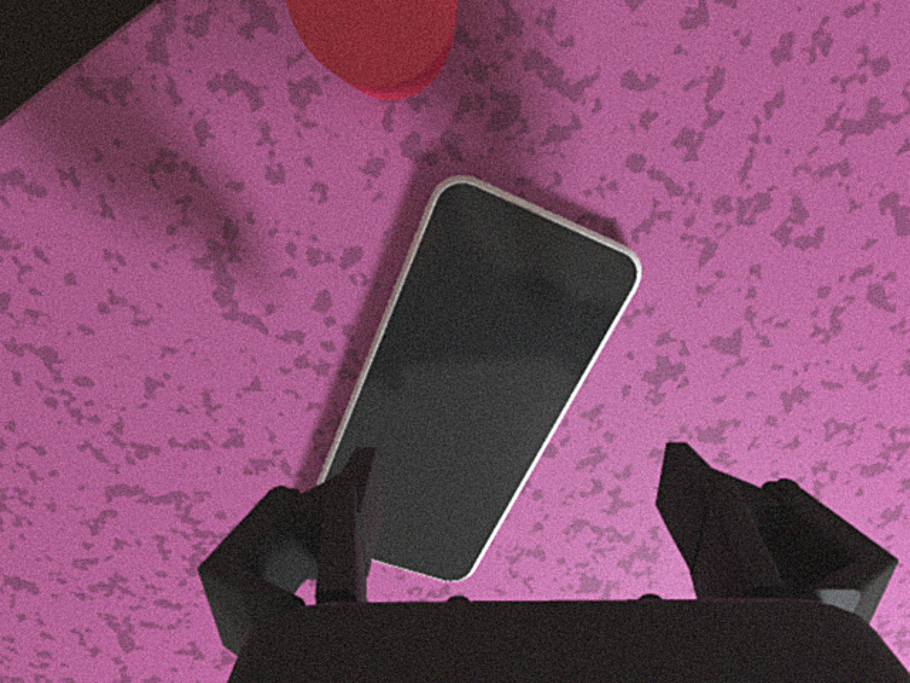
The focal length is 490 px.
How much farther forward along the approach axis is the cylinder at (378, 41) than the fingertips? Roughly 1.5 cm ahead of the tips.
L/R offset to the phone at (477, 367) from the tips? 1.1 cm to the left to line up with the phone at (477, 367).
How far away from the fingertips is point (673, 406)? 8.4 cm, roughly.
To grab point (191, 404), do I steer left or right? Left, judging by the image.
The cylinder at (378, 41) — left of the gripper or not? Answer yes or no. yes
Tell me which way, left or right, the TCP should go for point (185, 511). I'd say left.
